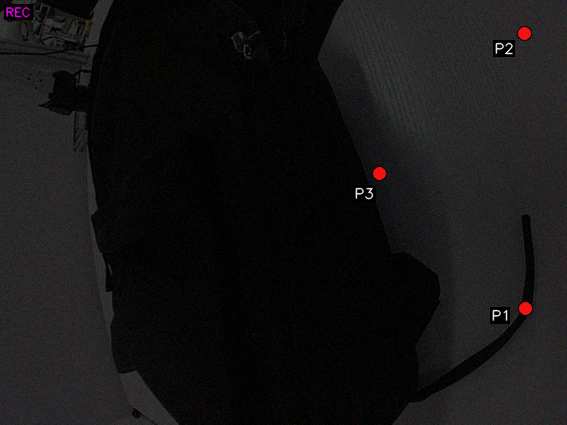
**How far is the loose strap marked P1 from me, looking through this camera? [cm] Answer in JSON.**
{"estimate_cm": 16.4}

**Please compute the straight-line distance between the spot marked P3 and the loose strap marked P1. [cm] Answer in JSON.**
{"estimate_cm": 15.6}

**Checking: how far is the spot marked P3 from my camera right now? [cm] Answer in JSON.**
{"estimate_cm": 23.2}

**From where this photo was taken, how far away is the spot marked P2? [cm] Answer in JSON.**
{"estimate_cm": 15.1}

